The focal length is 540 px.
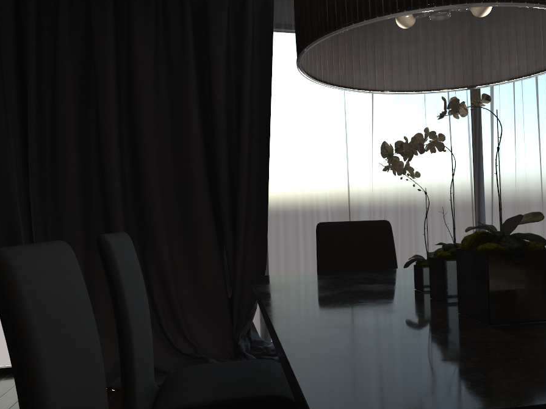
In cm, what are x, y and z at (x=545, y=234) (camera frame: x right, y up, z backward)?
(241, -26, -456)

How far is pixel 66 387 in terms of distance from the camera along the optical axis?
91 centimetres

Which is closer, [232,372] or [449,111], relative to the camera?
[449,111]

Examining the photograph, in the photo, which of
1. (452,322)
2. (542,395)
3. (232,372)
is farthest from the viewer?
(232,372)

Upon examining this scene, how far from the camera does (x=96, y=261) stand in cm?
364

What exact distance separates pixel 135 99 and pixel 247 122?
30.2 inches

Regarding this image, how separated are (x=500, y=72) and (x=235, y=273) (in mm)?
2605

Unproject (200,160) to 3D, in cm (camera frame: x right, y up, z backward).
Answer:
(-50, 31, -381)

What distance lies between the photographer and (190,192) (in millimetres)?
3796

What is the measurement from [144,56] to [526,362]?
343cm

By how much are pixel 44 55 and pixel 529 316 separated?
353 cm

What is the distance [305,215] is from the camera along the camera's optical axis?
4.16 metres

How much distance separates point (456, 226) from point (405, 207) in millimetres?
463

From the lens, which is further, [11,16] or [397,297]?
[11,16]

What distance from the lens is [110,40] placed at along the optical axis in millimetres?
3658

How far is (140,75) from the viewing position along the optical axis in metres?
3.72

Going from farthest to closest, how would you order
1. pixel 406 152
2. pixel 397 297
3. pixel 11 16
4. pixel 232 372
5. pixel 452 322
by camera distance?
pixel 11 16 → pixel 232 372 → pixel 397 297 → pixel 406 152 → pixel 452 322

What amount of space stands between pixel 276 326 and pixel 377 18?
0.69 m

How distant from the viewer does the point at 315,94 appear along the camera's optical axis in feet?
13.7

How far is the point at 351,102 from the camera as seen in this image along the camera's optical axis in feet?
13.9

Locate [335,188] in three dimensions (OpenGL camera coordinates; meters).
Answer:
(0.49, 0.12, -4.17)

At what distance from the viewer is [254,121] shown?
13.0ft
